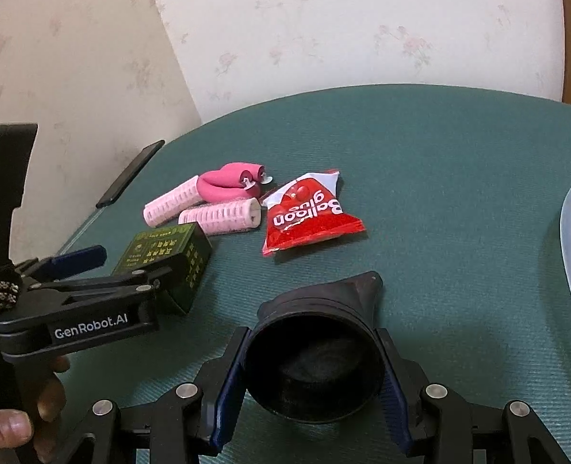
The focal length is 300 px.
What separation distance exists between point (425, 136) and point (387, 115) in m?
0.049

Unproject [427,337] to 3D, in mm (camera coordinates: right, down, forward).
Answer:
(71, 52, 129)

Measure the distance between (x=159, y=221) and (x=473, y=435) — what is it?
0.990 ft

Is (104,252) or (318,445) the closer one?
(318,445)

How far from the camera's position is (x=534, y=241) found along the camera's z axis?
0.138 meters

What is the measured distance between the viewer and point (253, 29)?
0.497 meters

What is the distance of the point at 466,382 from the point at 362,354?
0.058m

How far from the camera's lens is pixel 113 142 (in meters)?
0.478

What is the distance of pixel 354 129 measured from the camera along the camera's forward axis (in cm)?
26.7

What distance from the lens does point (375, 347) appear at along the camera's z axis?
0.088 metres

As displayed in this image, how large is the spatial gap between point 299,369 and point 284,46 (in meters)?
0.582

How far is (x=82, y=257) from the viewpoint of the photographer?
198mm

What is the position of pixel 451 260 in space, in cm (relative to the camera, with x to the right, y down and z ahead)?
(9.7, 1.6, 15.4)

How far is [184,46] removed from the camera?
560mm

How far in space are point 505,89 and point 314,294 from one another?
0.573m

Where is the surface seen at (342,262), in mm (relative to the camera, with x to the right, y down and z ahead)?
(35, 19, 181)

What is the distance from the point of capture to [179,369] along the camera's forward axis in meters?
0.160

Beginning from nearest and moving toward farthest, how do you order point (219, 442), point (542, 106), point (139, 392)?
point (219, 442)
point (139, 392)
point (542, 106)

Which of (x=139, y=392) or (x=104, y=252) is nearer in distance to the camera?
(x=139, y=392)

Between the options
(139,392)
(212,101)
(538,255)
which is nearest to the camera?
(538,255)

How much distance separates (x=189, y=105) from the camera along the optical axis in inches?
25.76

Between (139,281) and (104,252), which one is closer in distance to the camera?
(139,281)

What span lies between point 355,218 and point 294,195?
48mm
